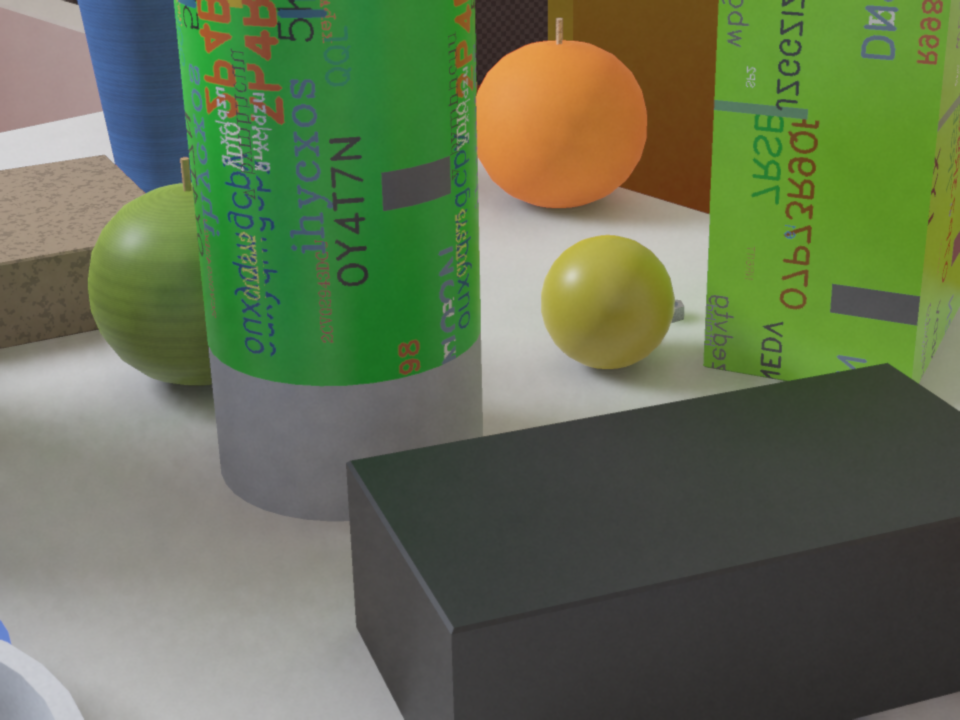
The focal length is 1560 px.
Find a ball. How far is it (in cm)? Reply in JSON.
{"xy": [607, 301], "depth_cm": 47.7}
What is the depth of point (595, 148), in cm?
61.6
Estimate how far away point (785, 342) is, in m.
0.49
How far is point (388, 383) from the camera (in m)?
0.40
